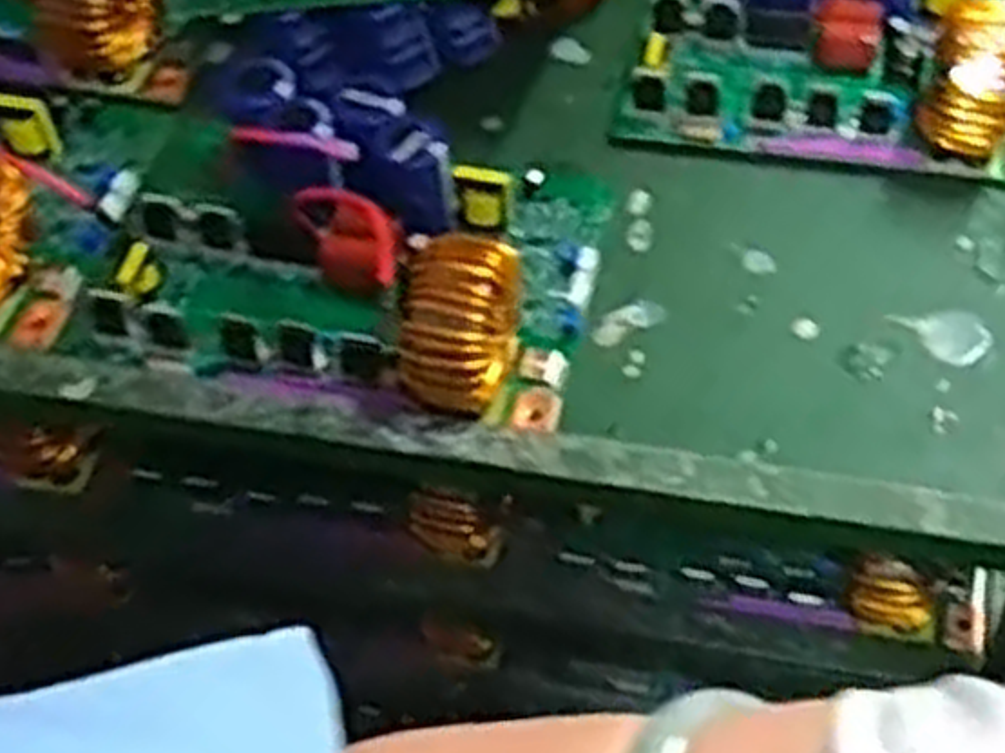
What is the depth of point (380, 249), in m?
0.573
